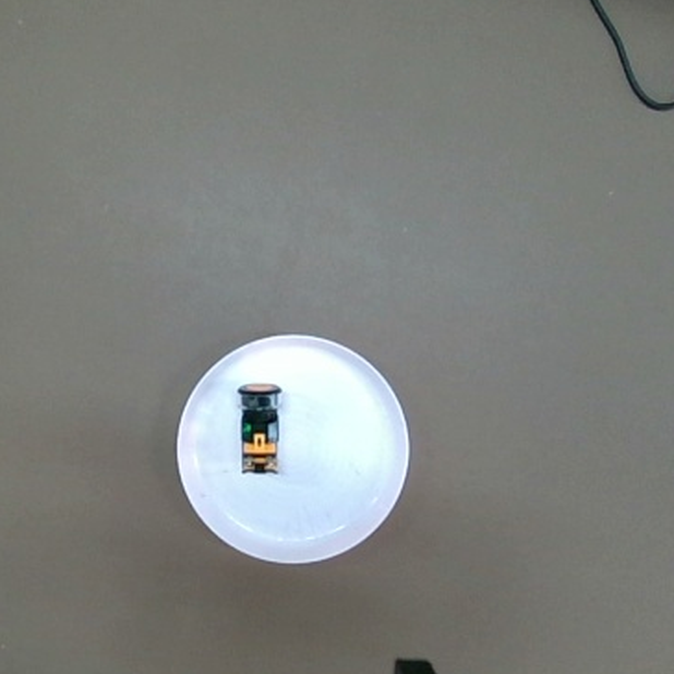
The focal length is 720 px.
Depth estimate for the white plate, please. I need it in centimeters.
58.6 centimetres.
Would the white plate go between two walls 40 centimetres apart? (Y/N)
Y.
